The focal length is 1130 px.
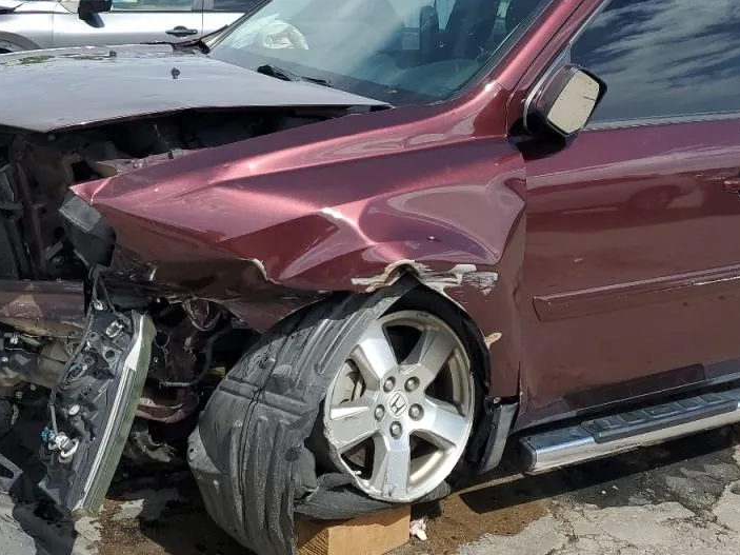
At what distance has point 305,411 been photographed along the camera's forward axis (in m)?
2.89

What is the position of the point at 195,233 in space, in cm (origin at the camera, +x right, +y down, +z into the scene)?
(-43, -11, 282)

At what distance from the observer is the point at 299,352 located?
2951 millimetres

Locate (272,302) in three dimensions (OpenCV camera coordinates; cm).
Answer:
(-25, 6, 295)

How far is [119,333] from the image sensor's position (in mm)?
2989

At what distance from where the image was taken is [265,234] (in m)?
2.83

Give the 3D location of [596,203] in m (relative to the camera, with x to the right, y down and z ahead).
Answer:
(0.69, -0.22, 3.37)

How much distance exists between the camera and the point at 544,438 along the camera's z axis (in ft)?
11.4

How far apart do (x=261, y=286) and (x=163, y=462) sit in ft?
3.21

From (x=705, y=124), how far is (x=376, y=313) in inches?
55.5

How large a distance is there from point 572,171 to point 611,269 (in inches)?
13.8

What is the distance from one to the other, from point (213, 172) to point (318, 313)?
46cm

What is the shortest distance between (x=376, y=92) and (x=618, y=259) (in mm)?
927

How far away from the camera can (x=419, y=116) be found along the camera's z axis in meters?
3.22

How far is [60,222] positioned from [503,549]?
1.72 meters

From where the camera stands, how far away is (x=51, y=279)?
3.55m

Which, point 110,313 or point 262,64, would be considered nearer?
point 110,313

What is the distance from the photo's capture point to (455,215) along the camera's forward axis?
3104 millimetres

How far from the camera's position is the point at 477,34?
3544 mm

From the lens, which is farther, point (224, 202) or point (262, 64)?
point (262, 64)

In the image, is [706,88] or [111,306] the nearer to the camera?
[111,306]
